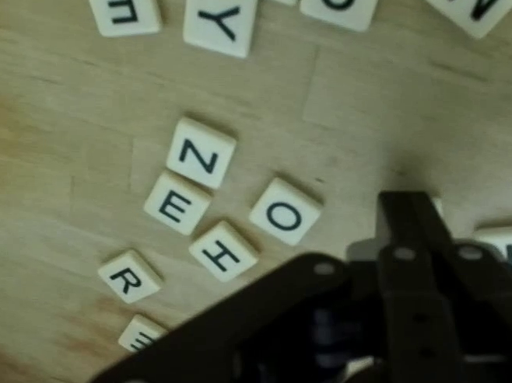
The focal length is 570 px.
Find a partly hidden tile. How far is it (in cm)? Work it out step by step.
Pixel: (219, 22)
Edges: (186, 10), (254, 25)
Size in pixels = sqrt((254 - 186)^2 + (25 - 10)^2) = 70 px
Actual size: about 1.9 cm
Distance = focal length * actual size / size in pixels = 570 * 1.9 / 70 = 15.5 cm
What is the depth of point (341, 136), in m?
0.168
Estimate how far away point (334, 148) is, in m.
0.171
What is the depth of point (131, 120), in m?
0.181
